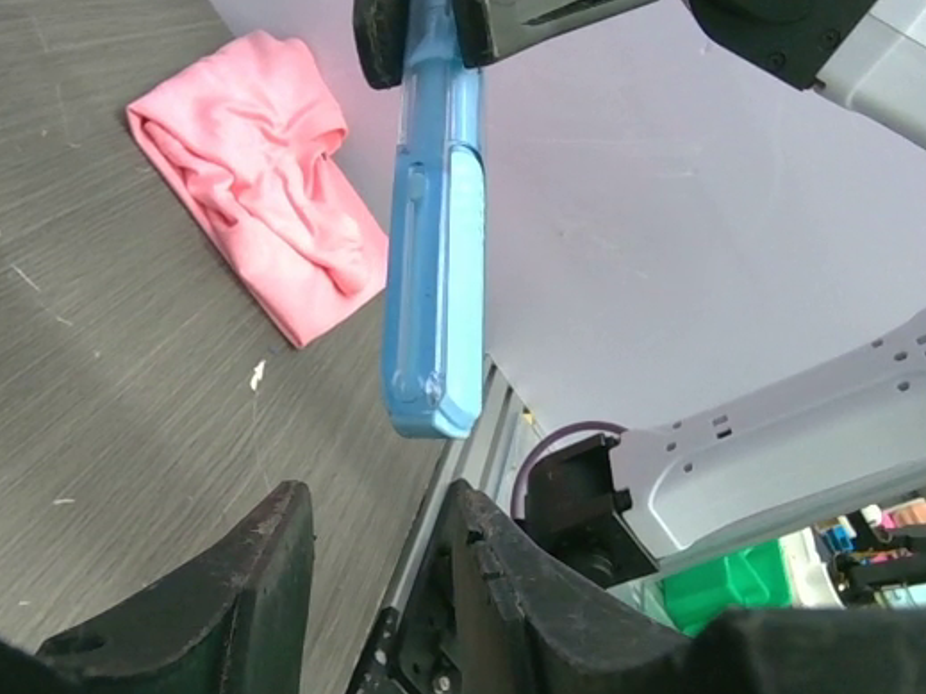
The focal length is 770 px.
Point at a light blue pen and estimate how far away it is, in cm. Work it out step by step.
Pixel: (438, 241)
Opposite edges: (394, 206), (485, 207)
Size in the image = sqrt((485 - 394)^2 + (207 - 206)^2) = 91 px
Real size: about 1.6 cm
Depth = focal length * real size / size in the image = 770 * 1.6 / 91 = 13.5 cm
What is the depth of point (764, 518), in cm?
41.2
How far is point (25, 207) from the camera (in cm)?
38.7
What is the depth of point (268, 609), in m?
0.091
